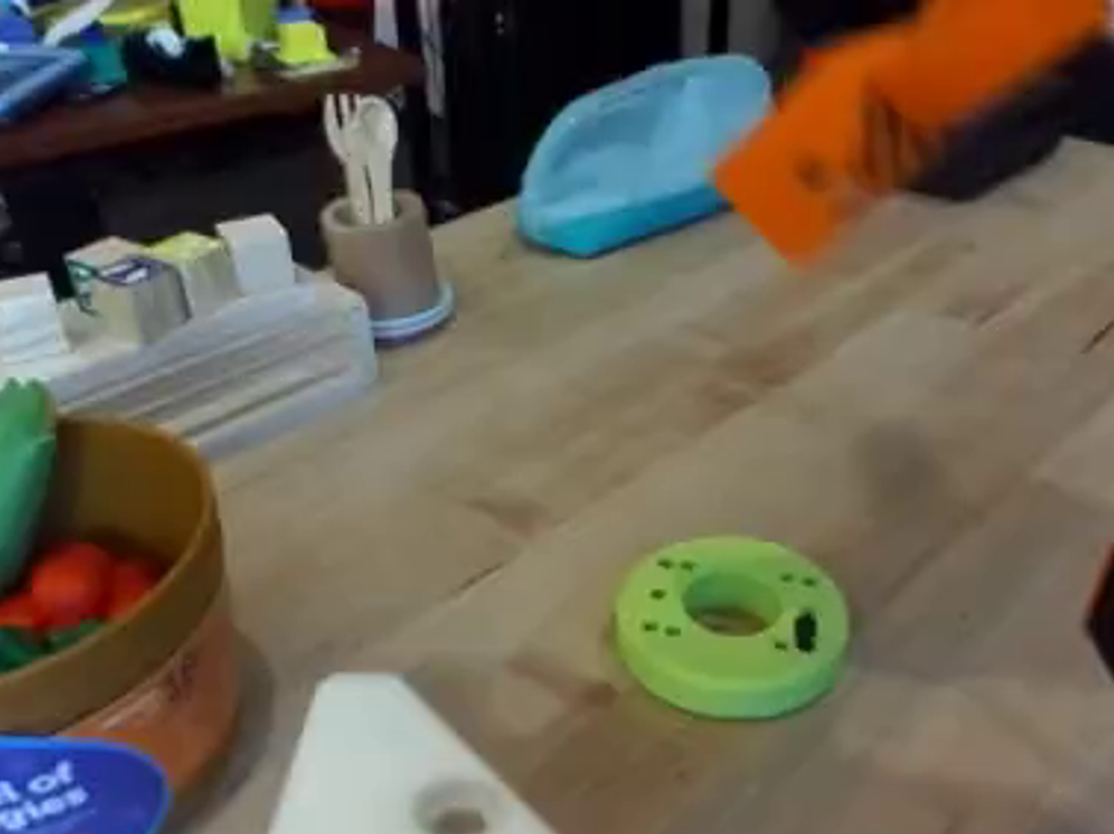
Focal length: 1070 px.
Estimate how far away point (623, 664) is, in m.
0.413
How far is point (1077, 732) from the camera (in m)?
0.383
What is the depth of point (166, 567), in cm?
39.4
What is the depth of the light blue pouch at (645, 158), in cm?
69.2
